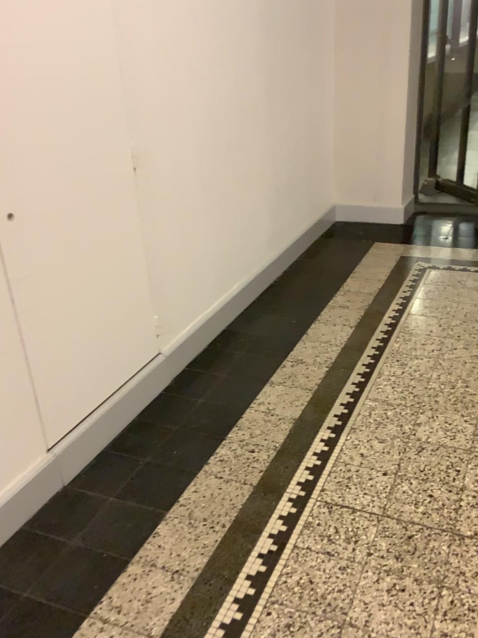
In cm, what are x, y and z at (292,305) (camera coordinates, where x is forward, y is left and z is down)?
(333, -27, -7)

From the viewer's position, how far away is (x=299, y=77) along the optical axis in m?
3.71

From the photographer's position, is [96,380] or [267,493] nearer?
[267,493]

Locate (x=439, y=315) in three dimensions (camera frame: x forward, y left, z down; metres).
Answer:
(3.13, -0.96, -0.02)

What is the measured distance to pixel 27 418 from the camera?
6.52 feet

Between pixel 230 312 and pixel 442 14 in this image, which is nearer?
pixel 230 312

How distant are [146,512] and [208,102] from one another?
1.70 meters

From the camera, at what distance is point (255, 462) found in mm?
2182

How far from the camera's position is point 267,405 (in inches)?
98.0

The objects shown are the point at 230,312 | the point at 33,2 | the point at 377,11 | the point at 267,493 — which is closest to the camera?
the point at 33,2

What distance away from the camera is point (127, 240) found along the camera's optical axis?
2367 millimetres

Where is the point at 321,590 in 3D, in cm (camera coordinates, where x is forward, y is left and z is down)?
(168, -21, 70)

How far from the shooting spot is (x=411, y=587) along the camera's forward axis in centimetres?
166

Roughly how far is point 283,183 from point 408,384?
1.55 meters

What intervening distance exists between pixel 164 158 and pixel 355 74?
2.08 meters

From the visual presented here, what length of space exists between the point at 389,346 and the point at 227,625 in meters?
1.59

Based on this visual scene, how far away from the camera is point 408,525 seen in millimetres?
1869

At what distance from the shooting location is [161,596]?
1.68 metres

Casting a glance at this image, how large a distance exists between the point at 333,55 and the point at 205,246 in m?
1.85

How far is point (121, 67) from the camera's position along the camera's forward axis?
7.22 feet

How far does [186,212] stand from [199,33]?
69cm

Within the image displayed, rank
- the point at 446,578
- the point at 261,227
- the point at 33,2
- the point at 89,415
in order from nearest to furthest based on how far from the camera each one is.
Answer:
the point at 446,578 → the point at 33,2 → the point at 89,415 → the point at 261,227

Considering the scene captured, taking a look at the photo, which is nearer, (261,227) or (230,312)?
(230,312)
